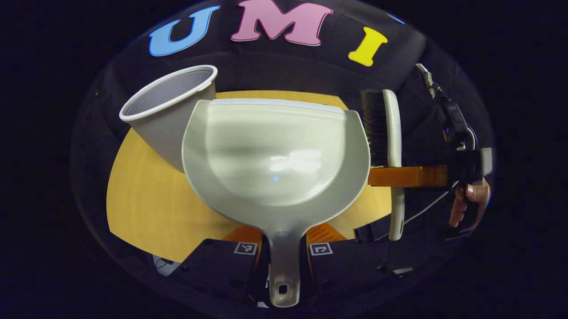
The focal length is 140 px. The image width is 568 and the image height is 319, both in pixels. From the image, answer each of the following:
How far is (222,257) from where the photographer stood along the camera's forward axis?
5.6cm

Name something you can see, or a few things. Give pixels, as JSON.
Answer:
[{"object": "dustpan", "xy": [275, 155]}]
